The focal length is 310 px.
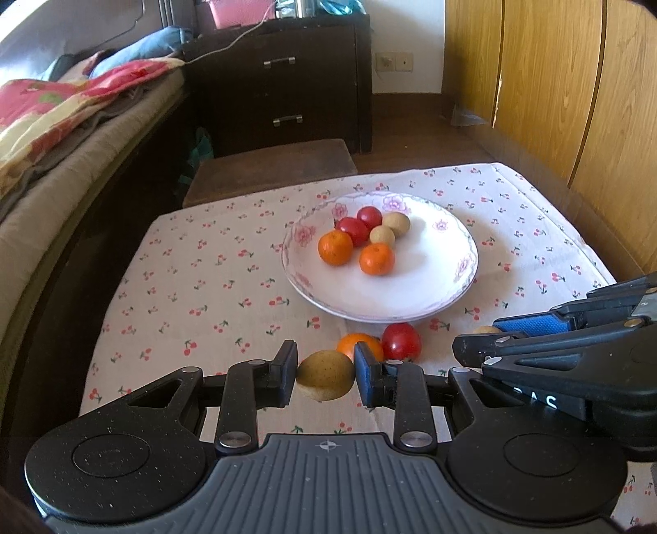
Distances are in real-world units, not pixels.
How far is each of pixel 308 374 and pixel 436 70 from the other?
4.918ft

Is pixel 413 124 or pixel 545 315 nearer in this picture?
pixel 545 315

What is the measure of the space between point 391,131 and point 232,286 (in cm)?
109.9

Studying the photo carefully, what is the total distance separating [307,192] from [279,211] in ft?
0.167

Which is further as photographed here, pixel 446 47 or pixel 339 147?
pixel 446 47

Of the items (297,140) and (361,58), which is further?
(297,140)

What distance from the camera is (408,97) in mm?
1205

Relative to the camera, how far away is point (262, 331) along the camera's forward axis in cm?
26.4

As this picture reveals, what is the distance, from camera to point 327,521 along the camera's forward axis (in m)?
0.039

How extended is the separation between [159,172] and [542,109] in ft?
3.383

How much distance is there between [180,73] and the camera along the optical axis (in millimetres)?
677

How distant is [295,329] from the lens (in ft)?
0.866

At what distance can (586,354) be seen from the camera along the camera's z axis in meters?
0.060

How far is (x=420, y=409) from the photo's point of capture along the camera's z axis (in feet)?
0.238

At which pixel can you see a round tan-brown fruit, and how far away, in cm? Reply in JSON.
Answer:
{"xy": [325, 379], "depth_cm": 13.6}

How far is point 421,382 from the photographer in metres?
0.089

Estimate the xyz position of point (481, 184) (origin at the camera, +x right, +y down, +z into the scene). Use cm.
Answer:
(22.9, -13.8, 40.0)

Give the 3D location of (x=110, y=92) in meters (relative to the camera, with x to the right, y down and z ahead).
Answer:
(-0.380, -0.324, 0.362)
